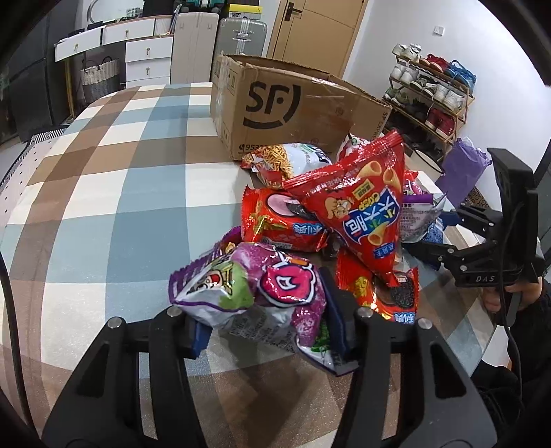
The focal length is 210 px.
Depth-wise, of pixel 380,249 and pixel 354,72, the nearer is pixel 380,249.
Between pixel 349,86 and pixel 159,182, the one that comes first in depth is pixel 159,182.
Between pixel 261,221 and pixel 244,44, the one that comes first in depth is pixel 261,221.
The 3D distance between pixel 261,221 and pixel 159,182 comes to 6 in.
In this image, the depth of pixel 162,249 is roughly 7 in.
